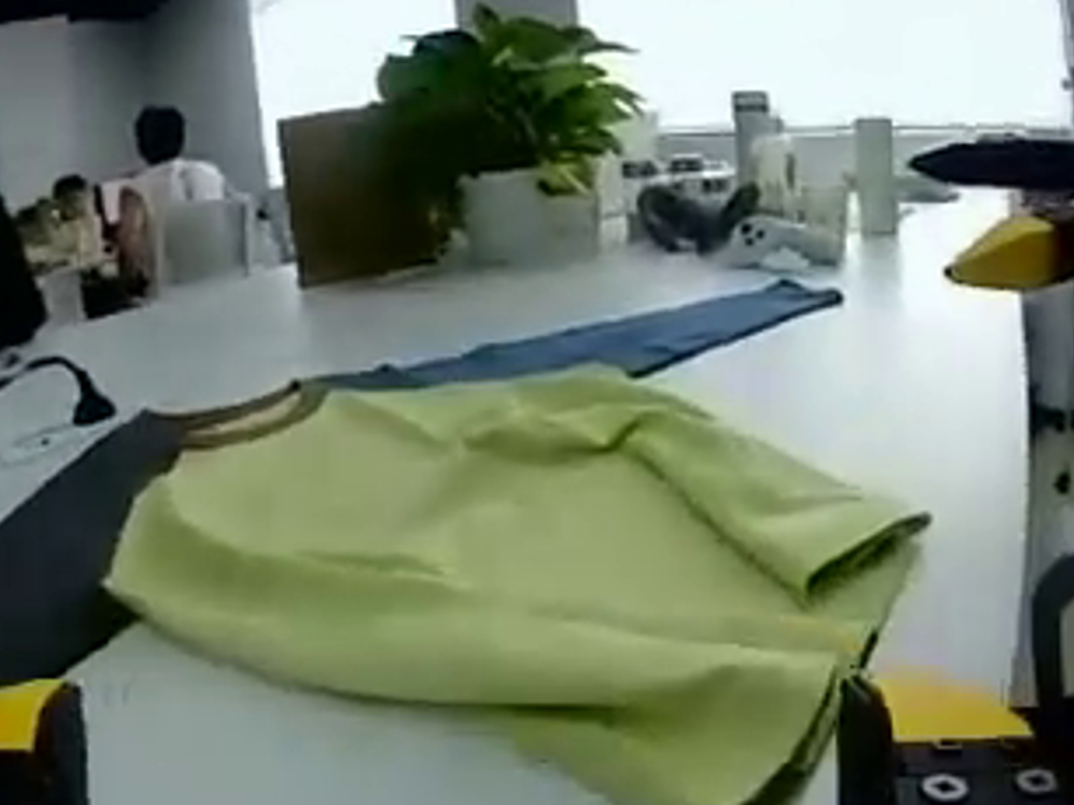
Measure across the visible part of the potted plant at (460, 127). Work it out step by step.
Physical size: about 32.5 cm
Opposite edges: (381, 110), (603, 160)
Size in pixels = sqrt((603 - 381)^2 + (160 - 110)^2) = 228 px
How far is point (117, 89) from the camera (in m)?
4.832
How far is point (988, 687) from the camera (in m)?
0.161
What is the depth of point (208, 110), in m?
4.658
